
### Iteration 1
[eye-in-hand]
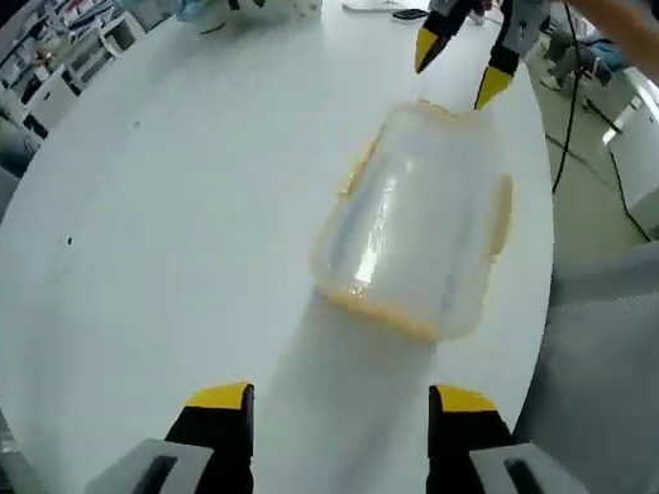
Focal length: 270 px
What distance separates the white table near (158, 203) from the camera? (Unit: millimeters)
262 mm.
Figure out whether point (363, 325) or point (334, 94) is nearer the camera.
Point (363, 325).
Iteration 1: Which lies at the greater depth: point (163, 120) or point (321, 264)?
Point (163, 120).

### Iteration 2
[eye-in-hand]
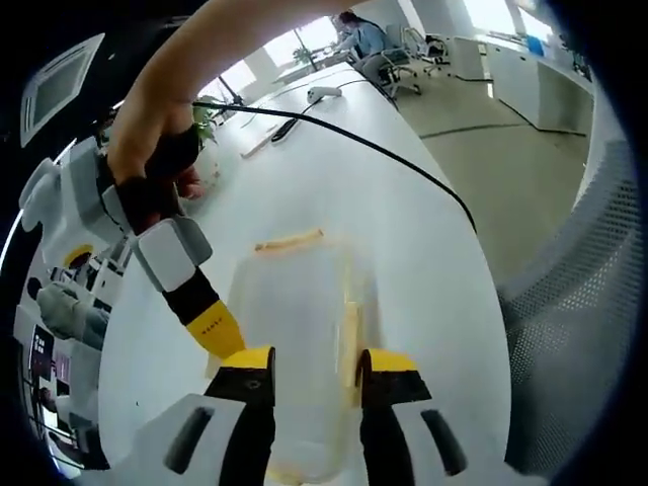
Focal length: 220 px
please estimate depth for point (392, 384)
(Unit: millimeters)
72 mm.
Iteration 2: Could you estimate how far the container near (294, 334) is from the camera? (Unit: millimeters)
205 mm.
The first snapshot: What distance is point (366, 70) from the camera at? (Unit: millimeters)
330 mm.
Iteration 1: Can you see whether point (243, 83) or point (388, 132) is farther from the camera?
Point (243, 83).
